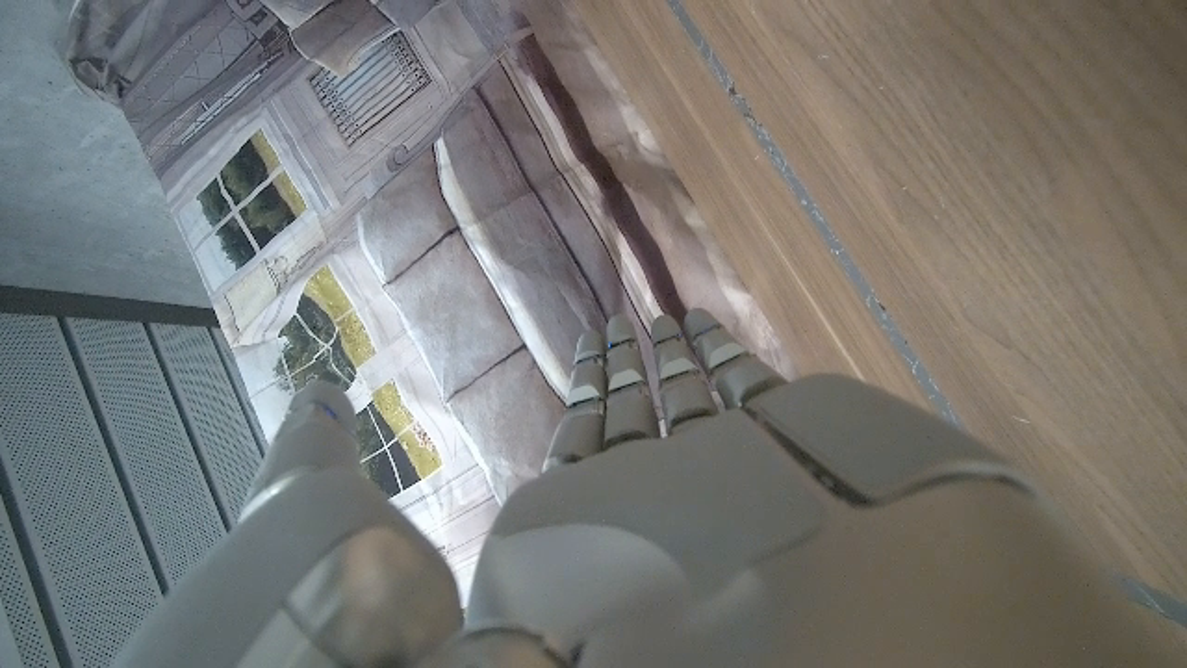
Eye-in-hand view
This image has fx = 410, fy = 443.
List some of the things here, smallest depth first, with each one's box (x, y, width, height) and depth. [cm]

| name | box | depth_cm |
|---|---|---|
| gray perforated metal panel | [67, 319, 157, 264] | 118.7 |
| gray perforated metal panel | [150, 325, 112, 196] | 136.6 |

